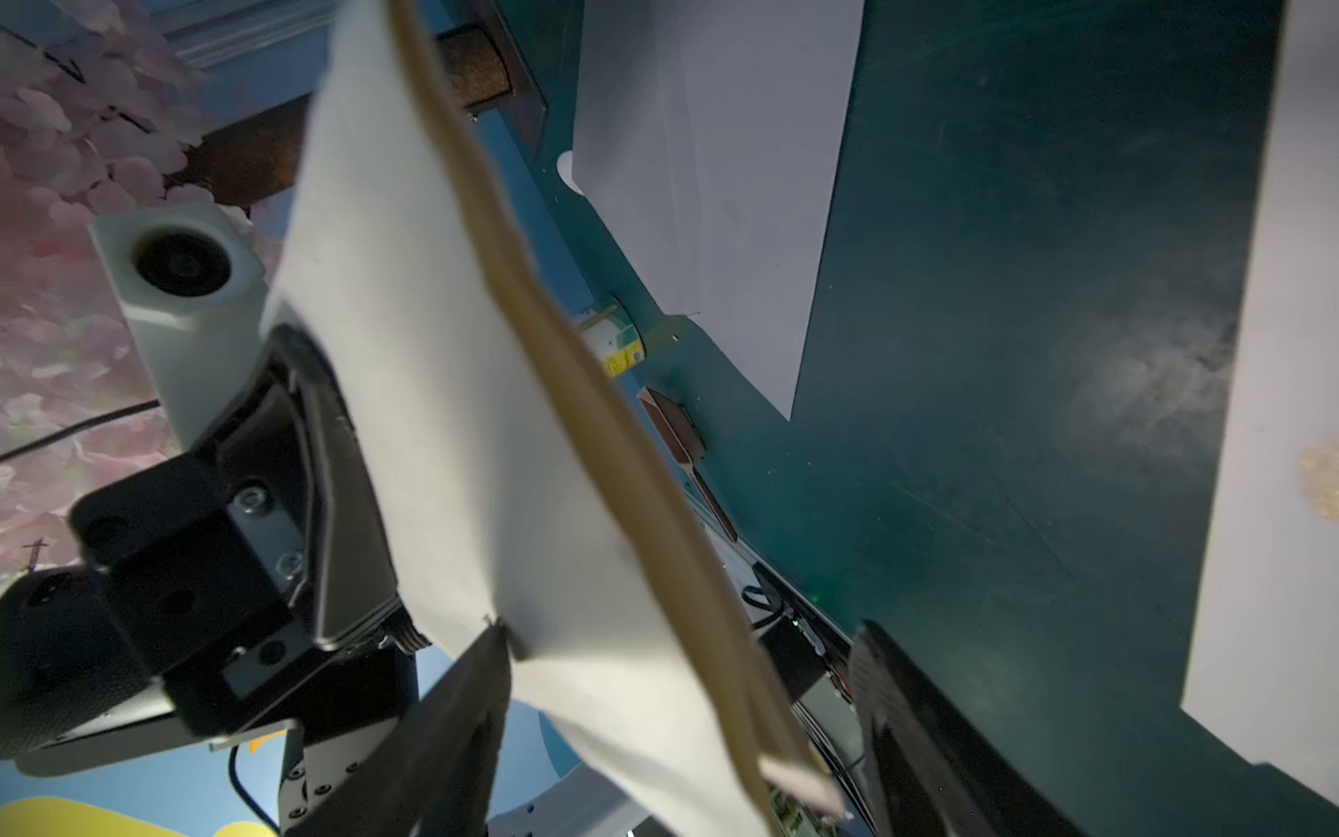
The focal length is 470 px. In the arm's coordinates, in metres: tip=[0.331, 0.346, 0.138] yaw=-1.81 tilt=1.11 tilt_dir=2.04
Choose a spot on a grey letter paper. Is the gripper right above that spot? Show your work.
Grey letter paper: at (724, 180)
Spot straight below the gripper: (1068, 347)
Error right in the image ≈ -0.143 m
Error up in the image ≈ -0.046 m (measured in the arm's xy plane; from this camera angle, the point appears above the landing spot)
Image right, in the arm's axes = (cos(yaw), sin(yaw)) = (cos(-1.81), sin(-1.81)) = (-0.237, -0.972)
Image up, in the arm's axes = (-sin(yaw), cos(yaw)) = (0.972, -0.237)
Move = error right × image right + error up × image up = -0.143 × (-0.237, -0.972) + (-0.046) × (0.972, -0.237) = (-0.011, 0.150) m
Target = tip + move = (0.331, 0.346) + (-0.011, 0.150) = (0.320, 0.496) m
Distance to move = √((-0.011)² + 0.150²) = 0.150 m
Lined up (within 0.02 m)? 0.150 ≥ 0.02, so no
